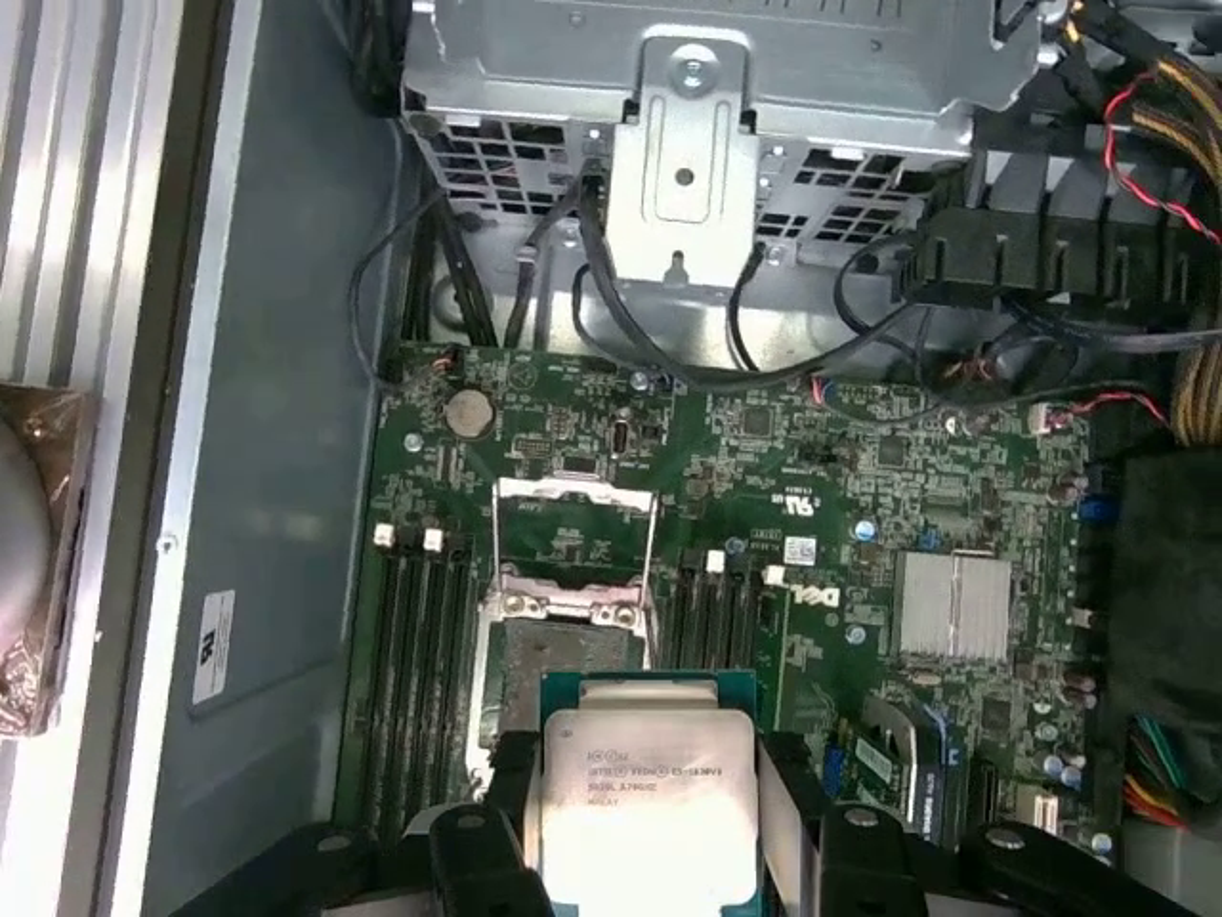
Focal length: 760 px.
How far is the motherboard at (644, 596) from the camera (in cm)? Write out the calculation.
True span ≈ 30.2 cm
Edges: (360, 593), (1074, 603)
Span in pixels = √((1074 − 360)² + (603 − 593)²) = 714 px
Depth = focal length × true span / span in pixels = 760 × 30.2 / 714 = 32.1 cm
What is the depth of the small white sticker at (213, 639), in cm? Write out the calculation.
True span ≈ 3.0 cm
Edges: (207, 699), (219, 593)
Span in pixels = √((219 − 207)² + (699 − 593)²) = 107 px
Depth = focal length × true span / span in pixels = 760 × 3.0 / 107 = 21.3 cm
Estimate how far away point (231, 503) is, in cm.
21.2
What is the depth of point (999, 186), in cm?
25.2
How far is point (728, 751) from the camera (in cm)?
15.3
